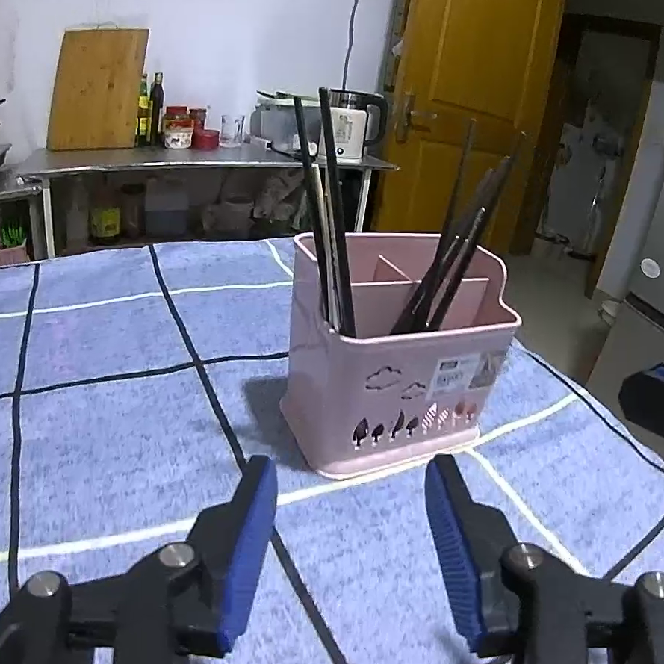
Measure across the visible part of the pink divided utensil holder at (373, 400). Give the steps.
Actual size ≈ 17.3 cm
Edges: (392, 463), (411, 233)
Size in the image = √((411 - 392)² + (463 - 233)²) = 231 px
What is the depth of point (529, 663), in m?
0.051
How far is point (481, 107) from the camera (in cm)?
160.0
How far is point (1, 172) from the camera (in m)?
1.003
